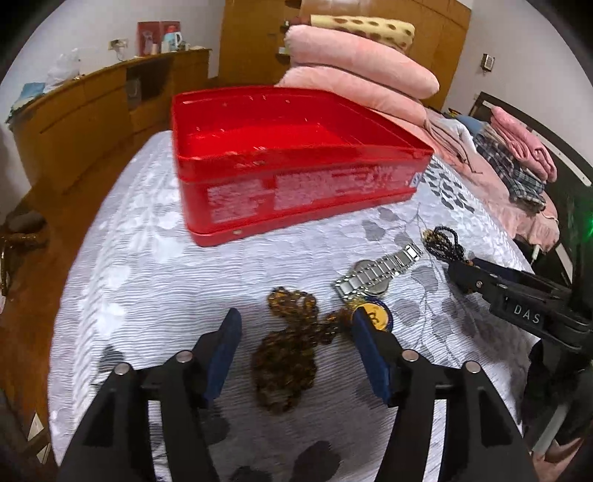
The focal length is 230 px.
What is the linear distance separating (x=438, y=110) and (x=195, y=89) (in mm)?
3267

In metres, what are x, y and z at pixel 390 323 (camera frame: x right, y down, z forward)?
(0.058, 0.044, 0.128)

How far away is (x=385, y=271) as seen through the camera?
0.514ft

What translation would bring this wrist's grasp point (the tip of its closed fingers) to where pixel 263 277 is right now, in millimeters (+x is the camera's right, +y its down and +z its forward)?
(-21, -19, 16)

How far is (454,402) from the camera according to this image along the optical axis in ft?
0.172

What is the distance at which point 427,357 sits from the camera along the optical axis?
0.401 feet

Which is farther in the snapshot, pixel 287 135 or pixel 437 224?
pixel 287 135

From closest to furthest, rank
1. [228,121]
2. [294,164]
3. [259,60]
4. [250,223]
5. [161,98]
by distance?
[294,164] < [250,223] < [228,121] < [161,98] < [259,60]

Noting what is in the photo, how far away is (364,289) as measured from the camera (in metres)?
0.144

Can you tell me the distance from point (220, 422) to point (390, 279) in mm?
144

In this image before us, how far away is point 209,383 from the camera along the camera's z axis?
0.066 meters

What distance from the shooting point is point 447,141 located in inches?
27.19

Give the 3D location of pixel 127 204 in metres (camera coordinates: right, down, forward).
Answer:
(-0.157, -0.044, 0.166)

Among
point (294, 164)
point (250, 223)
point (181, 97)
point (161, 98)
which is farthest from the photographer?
point (161, 98)

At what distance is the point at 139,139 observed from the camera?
3.877 feet

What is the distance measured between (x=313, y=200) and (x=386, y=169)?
7.4 centimetres

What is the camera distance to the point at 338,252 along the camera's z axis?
0.170m

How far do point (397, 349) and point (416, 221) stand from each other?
17.5cm

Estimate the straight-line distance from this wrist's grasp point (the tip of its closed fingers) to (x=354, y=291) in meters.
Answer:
0.041

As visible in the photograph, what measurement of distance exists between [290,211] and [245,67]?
385.5cm

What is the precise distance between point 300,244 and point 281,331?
2.73 inches

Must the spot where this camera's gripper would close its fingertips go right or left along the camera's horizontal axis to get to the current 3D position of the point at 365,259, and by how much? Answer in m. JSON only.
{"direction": "right", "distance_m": 0.050}

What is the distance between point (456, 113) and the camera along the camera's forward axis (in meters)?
1.590

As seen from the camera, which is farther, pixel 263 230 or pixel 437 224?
pixel 437 224

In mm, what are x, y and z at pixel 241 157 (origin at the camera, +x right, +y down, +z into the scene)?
(-30, -51, 113)

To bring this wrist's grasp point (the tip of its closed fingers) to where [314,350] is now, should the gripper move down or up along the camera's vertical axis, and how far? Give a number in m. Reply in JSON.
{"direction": "down", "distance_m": 0.019}

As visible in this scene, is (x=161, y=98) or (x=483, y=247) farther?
(x=161, y=98)
